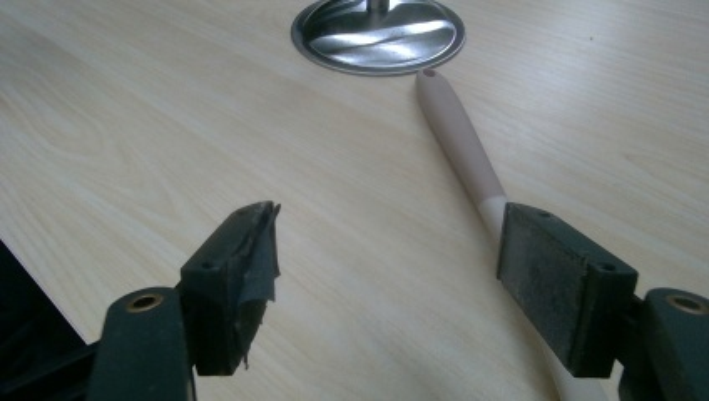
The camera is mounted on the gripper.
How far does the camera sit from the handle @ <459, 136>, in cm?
The handle @ <459, 136> sits about 21.5cm away.

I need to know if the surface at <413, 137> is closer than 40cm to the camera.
Yes

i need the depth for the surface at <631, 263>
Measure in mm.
Approximately 174mm.

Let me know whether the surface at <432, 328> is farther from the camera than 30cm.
No

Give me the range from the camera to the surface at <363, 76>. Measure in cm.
It's roughly 27.1cm from the lens.

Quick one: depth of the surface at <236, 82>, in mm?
Its depth is about 268mm.

